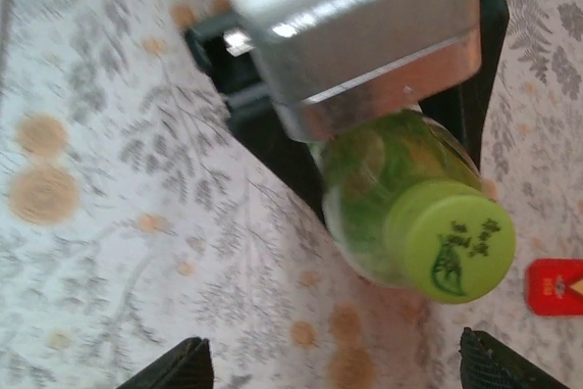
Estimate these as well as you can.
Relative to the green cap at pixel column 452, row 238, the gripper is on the left.
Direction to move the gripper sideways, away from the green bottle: left.
